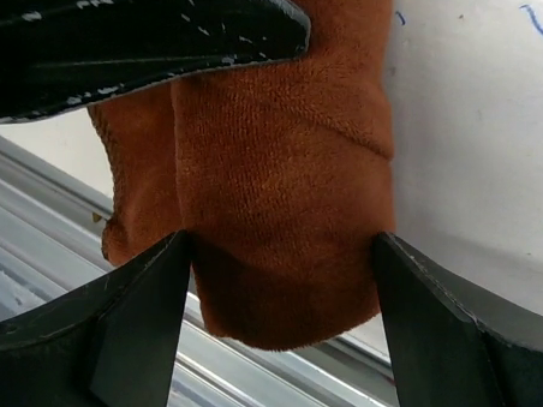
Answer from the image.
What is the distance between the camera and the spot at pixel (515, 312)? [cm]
8.4 cm
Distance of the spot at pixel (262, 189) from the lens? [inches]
5.2 in
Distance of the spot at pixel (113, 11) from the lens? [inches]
3.9 in
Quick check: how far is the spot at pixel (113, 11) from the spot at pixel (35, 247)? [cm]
22.8 cm
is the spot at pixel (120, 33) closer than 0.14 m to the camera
Yes
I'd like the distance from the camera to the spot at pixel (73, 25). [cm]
10.1 cm
